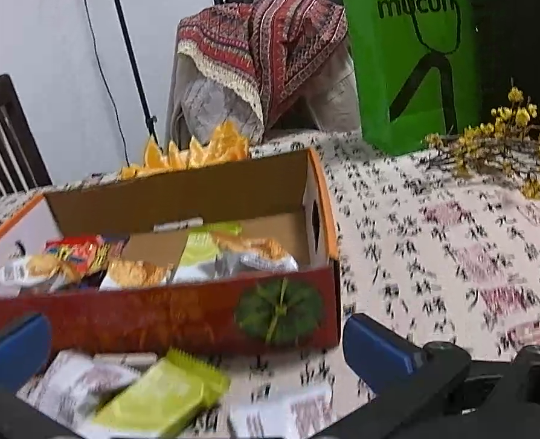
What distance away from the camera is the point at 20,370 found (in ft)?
0.32

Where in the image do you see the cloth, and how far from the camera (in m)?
[499,258], 0.353 m

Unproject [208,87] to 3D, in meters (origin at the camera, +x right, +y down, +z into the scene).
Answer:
(-0.158, -0.353, 1.160)

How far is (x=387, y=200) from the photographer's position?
487 mm

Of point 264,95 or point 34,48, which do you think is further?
point 34,48

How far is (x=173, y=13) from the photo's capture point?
172.9 cm

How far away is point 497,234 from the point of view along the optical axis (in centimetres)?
38.5

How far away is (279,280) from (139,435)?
0.12 metres

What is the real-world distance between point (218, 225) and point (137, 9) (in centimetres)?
152.7

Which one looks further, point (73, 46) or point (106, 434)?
point (73, 46)

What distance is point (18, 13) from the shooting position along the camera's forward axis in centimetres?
124.4

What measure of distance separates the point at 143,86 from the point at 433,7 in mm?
1453

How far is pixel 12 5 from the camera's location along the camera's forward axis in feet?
3.95

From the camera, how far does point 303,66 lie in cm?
113.9

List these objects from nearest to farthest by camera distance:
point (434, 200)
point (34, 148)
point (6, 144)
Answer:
point (434, 200), point (6, 144), point (34, 148)

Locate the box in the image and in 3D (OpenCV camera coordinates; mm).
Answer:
(149, 321), at (-80, 70, 290)

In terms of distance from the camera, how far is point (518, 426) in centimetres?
5.8

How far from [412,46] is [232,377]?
1.527ft

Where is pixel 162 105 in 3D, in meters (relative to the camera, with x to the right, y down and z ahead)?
(-0.441, -0.478, 1.801)
